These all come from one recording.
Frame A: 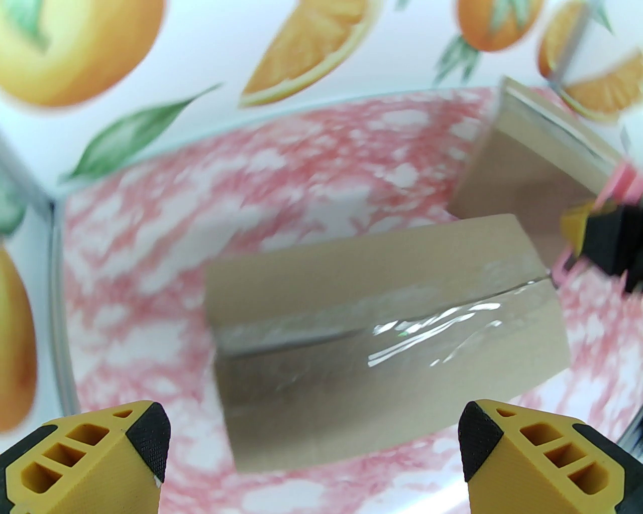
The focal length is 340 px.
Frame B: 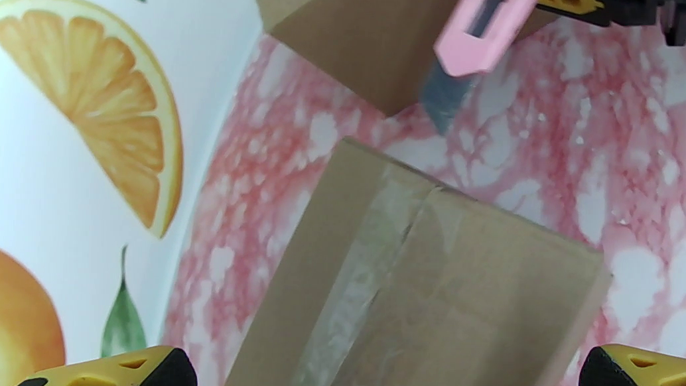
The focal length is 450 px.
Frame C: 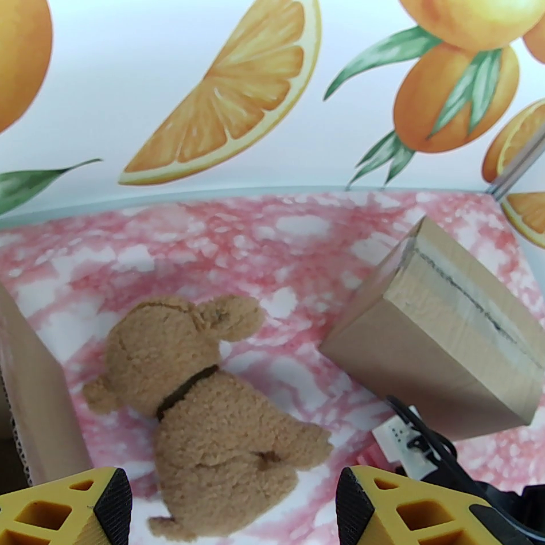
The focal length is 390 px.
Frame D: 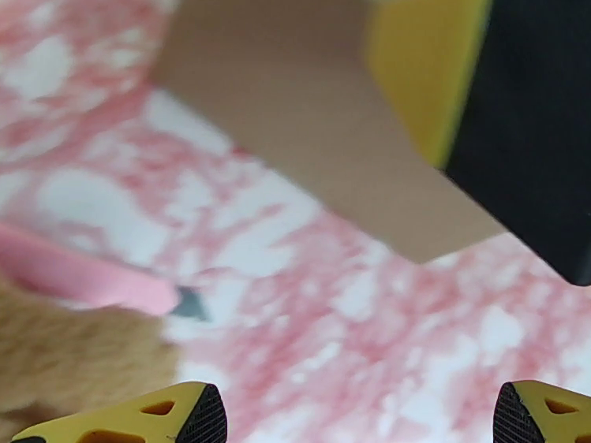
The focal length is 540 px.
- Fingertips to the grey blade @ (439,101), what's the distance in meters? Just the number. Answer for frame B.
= 0.11
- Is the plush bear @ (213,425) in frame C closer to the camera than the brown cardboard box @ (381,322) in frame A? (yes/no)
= no
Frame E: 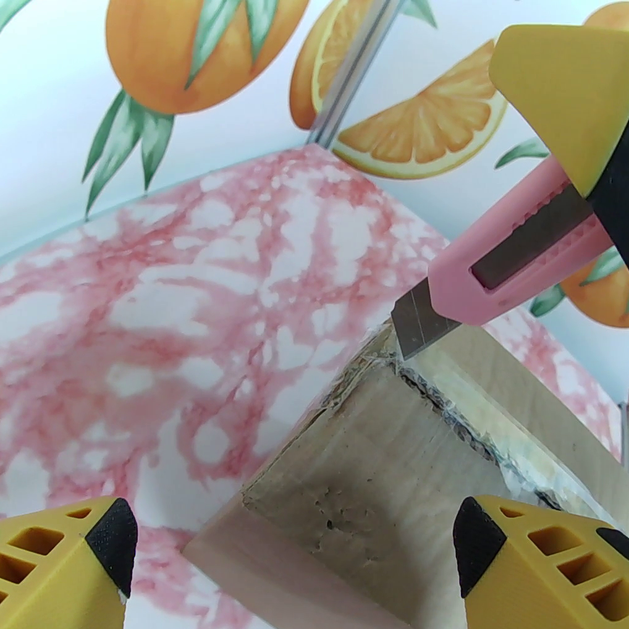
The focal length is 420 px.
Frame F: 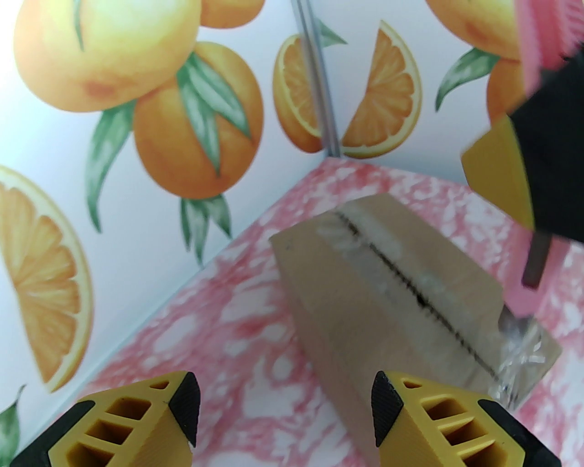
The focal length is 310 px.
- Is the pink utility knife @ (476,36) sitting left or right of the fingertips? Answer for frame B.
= right
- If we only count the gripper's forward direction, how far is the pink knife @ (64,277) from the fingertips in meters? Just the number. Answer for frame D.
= 0.14
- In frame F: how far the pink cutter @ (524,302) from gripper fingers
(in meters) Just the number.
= 0.11
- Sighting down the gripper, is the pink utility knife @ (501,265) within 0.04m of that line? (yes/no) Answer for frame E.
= no
